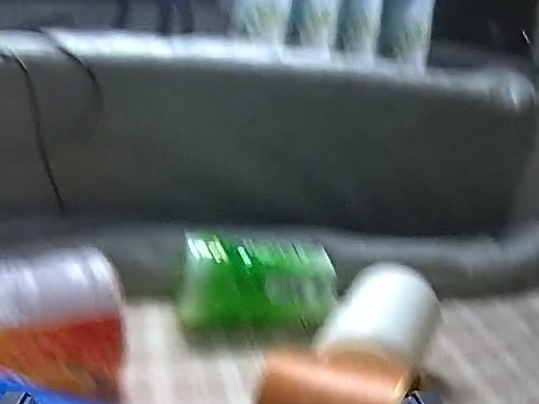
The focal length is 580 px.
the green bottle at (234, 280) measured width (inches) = 2.7
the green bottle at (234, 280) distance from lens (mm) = 433
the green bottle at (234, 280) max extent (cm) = 11.9
